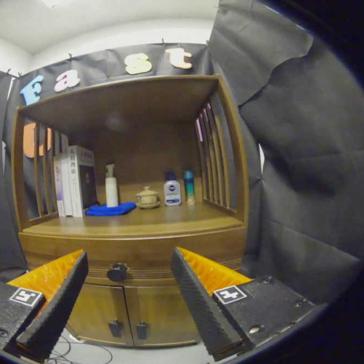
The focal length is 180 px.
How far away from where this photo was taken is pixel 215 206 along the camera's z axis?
0.537 m

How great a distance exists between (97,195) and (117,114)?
14.74 inches

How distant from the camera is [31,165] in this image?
835 mm

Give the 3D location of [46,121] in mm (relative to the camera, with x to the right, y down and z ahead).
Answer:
(-431, -241, 419)

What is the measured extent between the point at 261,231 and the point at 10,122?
1950 millimetres

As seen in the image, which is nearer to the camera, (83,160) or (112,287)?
(112,287)

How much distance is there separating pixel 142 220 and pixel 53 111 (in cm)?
45.6

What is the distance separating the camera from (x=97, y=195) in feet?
2.112

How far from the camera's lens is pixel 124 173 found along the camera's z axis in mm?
656

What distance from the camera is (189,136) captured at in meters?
0.686

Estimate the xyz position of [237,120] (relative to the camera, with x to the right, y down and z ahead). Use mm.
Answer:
(130, -147, 348)

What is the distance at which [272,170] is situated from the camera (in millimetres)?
897

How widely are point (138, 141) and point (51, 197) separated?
1.338ft

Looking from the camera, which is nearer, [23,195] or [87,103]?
[23,195]

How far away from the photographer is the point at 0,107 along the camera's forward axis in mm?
680

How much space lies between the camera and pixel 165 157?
676 mm

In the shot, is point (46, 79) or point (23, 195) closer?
point (23, 195)
